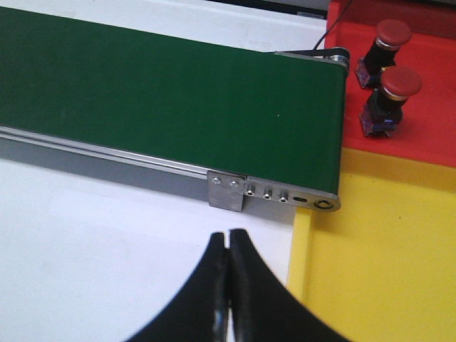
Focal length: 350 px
The red button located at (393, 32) and the yellow tray located at (372, 263) differ in distance from the gripper's fingertips, and the farther object is the red button.
In image terms, the vertical direction the red tray located at (425, 135) must move to reach the yellow tray located at (372, 263) is down.
To align with the gripper, the red tray located at (425, 135) must be shifted in the image frame to the left.
